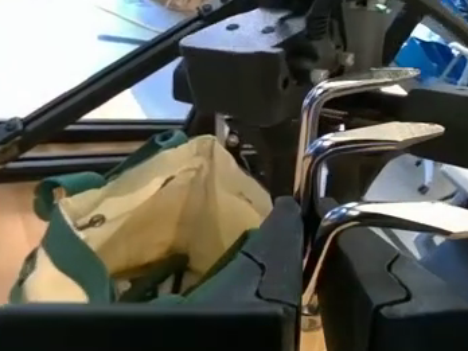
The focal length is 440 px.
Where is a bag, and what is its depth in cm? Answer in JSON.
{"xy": [149, 223], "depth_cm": 35.6}
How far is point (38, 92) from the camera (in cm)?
52.1
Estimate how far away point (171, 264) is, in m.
0.386
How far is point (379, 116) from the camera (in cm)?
19.7
